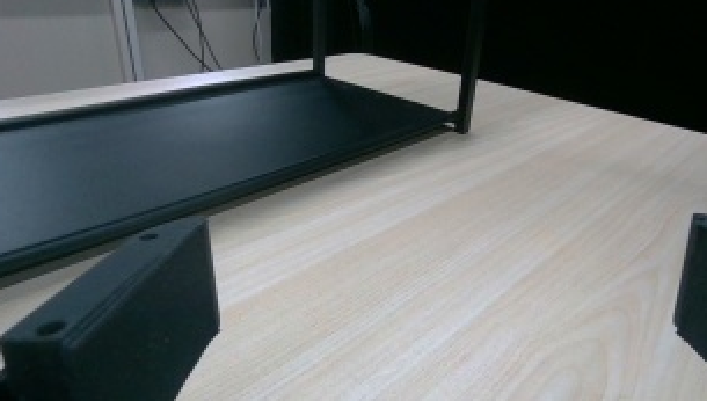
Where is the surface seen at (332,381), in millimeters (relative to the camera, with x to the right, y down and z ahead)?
(-7, 69, 192)

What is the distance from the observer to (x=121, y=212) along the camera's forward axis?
11.81 inches

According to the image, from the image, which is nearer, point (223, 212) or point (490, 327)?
point (490, 327)

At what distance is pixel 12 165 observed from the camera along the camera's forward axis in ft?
1.156

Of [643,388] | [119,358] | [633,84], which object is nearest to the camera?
[119,358]

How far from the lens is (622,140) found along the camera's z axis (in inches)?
18.28

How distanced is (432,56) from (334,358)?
1.264m

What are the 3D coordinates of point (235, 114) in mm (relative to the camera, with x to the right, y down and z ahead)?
(-106, -78, 468)

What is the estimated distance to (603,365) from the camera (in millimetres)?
199

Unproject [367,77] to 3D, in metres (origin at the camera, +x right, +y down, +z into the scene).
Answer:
(0.019, -0.156, 0.640)

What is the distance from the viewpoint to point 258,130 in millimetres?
426

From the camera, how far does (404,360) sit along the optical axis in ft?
0.663

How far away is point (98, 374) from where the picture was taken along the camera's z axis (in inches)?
2.61

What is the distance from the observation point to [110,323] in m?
0.068

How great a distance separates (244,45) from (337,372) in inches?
72.78

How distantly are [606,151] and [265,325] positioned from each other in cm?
35.6

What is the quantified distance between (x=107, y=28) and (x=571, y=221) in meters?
1.611

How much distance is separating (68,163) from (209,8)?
1564mm

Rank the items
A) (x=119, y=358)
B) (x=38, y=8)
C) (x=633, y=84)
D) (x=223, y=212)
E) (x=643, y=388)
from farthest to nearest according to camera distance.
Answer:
(x=38, y=8) > (x=633, y=84) > (x=223, y=212) > (x=643, y=388) > (x=119, y=358)

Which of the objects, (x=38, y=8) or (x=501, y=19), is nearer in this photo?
(x=501, y=19)

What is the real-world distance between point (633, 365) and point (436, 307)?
0.285 feet

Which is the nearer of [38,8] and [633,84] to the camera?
[633,84]

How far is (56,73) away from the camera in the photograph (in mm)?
1508
